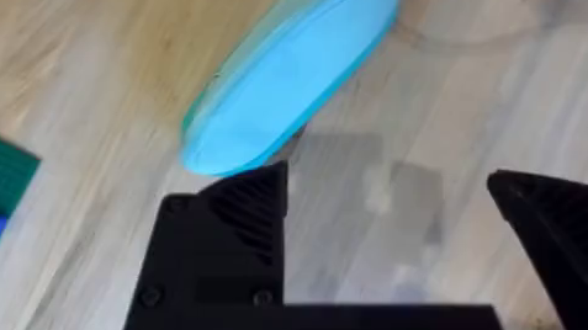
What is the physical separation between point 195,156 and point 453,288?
0.25 meters

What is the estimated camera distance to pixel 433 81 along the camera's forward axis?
1.331 feet

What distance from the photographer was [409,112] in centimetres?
40.4

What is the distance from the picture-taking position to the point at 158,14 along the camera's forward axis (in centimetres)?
40.8

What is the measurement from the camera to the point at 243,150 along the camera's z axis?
0.36 m

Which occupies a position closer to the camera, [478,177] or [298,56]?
[298,56]

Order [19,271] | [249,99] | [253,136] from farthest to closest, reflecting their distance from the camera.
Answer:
[19,271]
[253,136]
[249,99]

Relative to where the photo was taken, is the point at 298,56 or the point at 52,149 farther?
the point at 52,149

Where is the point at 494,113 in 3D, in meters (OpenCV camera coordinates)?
(0.180, -0.046, 0.405)

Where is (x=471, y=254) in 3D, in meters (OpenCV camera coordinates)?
(0.155, 0.078, 0.398)

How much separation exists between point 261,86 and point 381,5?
11.8cm

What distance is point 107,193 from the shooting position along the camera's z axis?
397 mm

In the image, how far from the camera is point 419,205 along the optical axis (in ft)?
1.31

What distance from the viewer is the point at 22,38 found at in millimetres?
406

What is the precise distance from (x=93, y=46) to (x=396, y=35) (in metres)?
0.28

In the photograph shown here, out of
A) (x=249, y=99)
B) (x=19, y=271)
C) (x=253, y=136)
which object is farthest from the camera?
(x=19, y=271)

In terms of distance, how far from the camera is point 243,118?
0.33m

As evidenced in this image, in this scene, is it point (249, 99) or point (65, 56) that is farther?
point (65, 56)

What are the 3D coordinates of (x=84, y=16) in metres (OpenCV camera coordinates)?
(-0.193, -0.137, 0.407)

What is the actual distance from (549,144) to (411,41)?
15.4 cm

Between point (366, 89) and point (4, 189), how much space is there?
33.3cm

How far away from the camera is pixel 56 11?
16.05 inches

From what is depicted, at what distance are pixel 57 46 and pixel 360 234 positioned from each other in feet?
1.06
